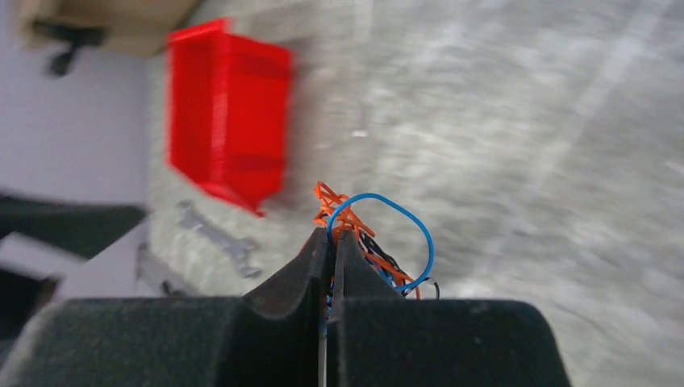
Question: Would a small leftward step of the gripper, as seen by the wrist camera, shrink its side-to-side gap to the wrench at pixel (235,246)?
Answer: Yes.

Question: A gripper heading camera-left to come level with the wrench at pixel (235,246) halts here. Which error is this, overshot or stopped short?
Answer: Stopped short.

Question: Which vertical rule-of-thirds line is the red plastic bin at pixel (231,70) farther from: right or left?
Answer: Right.

